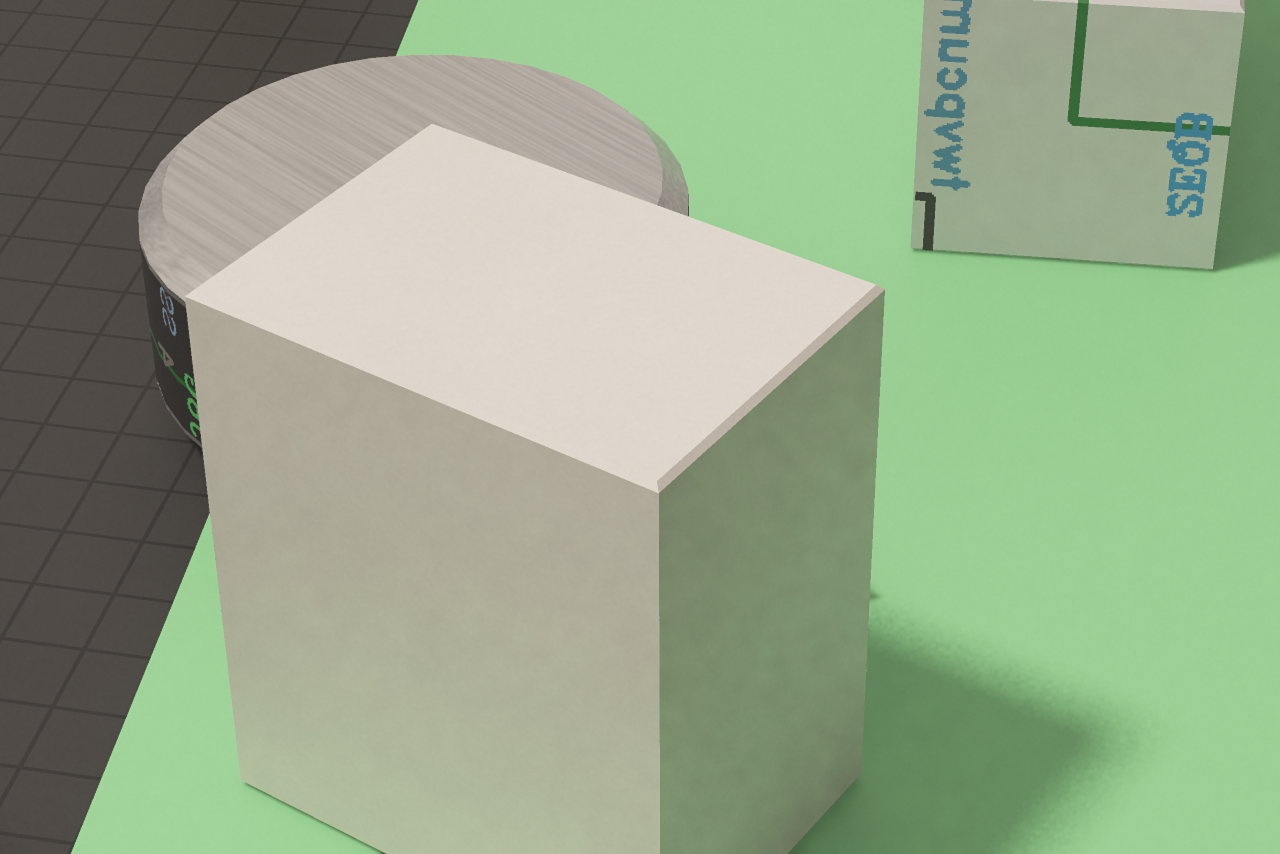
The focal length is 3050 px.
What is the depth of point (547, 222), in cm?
37.5
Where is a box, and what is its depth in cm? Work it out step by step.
Position in the image: (539, 514)
Opposite edges: (207, 489), (874, 489)
Size in pixels = 874 − 207 = 667 px
True size ≈ 8.3 cm
Distance from the camera = focal length × true size / size in pixels = 3050 × 8.3 / 667 = 38.0 cm
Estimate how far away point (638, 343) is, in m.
0.35
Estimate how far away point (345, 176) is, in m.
0.47
